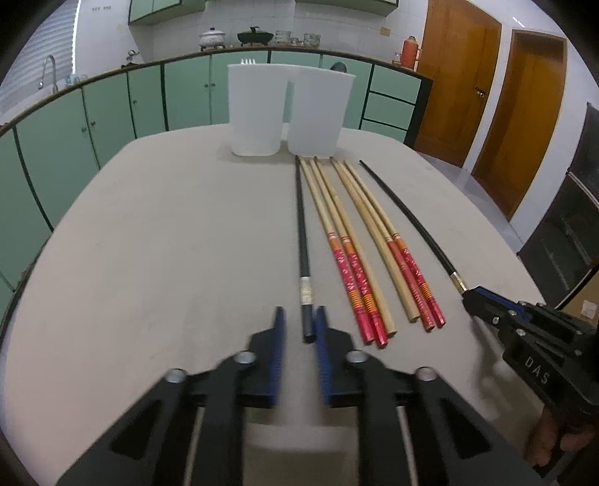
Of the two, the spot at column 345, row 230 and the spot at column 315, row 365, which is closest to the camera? The spot at column 315, row 365
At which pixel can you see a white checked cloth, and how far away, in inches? No white checked cloth visible
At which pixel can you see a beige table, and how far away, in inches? column 169, row 243, 6.3 inches
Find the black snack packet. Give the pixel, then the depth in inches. Not in this picture
